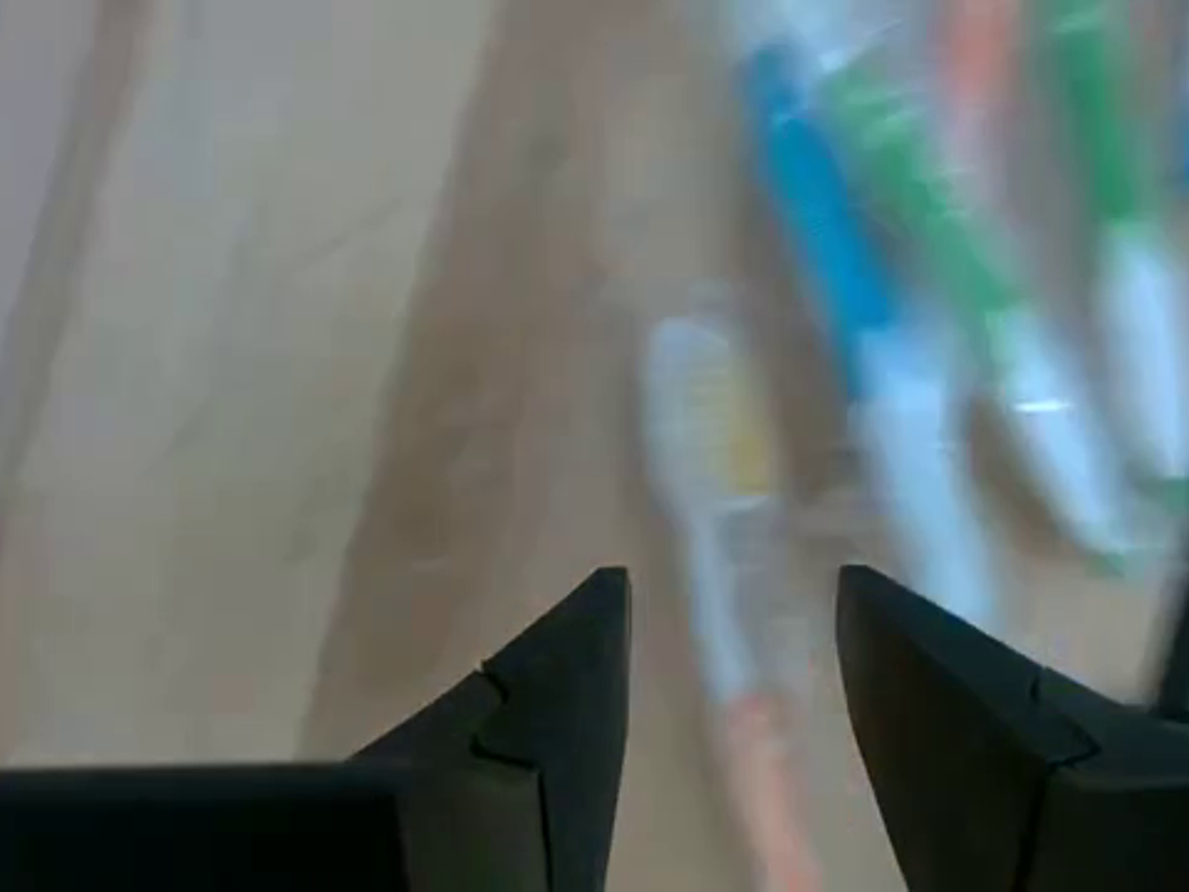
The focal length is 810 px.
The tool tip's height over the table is 3.1 centimeters.
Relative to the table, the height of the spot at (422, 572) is 0.0 centimeters.
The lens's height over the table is 12.6 centimeters.
